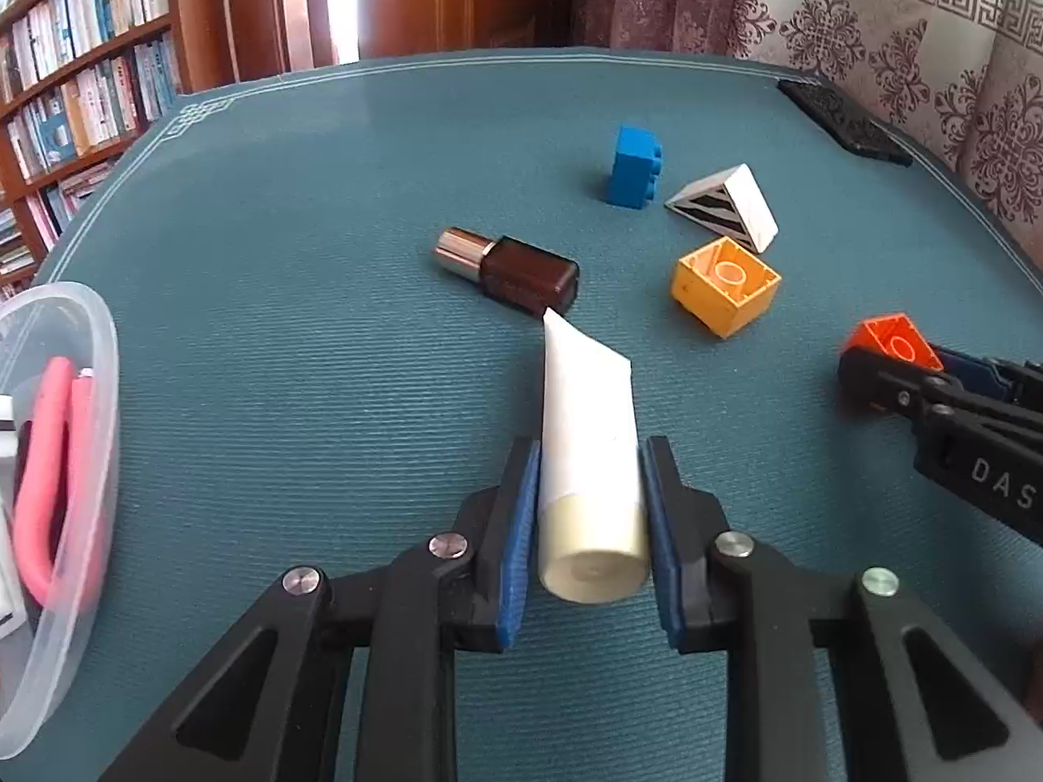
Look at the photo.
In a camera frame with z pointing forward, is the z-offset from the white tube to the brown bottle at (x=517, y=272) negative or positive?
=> Positive
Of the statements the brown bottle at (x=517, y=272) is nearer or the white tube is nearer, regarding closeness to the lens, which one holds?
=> The white tube is nearer
